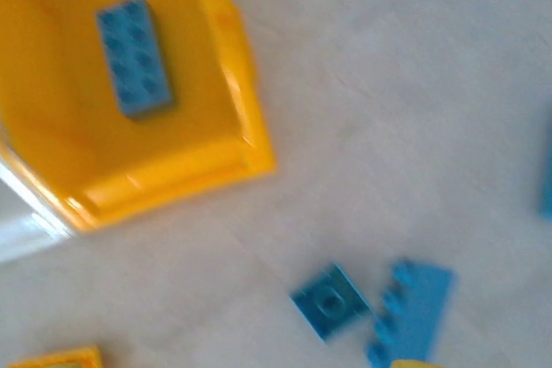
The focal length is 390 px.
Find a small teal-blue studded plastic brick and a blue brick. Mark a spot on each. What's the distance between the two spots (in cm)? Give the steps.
Small teal-blue studded plastic brick: pixel (127, 28), depth ≈ 22.3 cm
Blue brick: pixel (416, 301), depth ≈ 18.8 cm
Offset across the image ≈ 21.2 cm
Depth offset = 22.3 - 18.8 = 3.5 cm
Straight-line distance = √(offset across the image² + depth offset²) = √(21.2² + 3.5²) = 21.5 cm
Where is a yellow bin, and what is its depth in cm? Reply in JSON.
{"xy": [87, 175], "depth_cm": 22.8}
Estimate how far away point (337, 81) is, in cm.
22.4
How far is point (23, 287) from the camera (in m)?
0.270
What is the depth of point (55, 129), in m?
0.212
